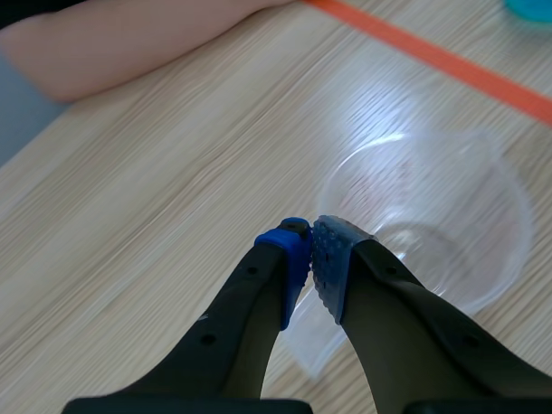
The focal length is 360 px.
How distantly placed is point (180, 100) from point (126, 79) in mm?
87

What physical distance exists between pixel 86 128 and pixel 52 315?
8.05 inches

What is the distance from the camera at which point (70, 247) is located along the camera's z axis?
338 millimetres

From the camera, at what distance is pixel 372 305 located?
84mm

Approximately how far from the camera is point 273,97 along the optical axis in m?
0.335

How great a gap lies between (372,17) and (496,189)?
203mm

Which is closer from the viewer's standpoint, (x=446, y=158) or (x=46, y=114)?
(x=446, y=158)

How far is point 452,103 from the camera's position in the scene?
0.903ft

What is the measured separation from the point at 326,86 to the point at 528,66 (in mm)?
157

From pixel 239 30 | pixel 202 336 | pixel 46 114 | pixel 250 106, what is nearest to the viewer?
pixel 202 336

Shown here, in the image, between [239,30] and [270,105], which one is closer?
[270,105]

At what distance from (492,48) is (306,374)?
0.289 metres

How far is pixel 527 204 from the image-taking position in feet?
0.749

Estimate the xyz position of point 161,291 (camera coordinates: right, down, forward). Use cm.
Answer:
(-9.3, 6.9, 28.8)

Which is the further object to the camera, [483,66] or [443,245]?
[483,66]

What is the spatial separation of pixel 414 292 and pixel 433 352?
15 mm

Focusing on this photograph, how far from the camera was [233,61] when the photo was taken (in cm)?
37.2

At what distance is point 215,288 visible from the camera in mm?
274

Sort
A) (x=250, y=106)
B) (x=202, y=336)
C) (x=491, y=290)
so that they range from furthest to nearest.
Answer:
(x=250, y=106)
(x=491, y=290)
(x=202, y=336)

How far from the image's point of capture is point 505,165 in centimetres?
24.3

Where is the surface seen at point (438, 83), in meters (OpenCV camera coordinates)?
(0.132, -0.100, 0.287)

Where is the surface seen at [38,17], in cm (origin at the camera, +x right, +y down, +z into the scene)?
(-24.6, -19.7, 37.7)

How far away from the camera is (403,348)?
72mm
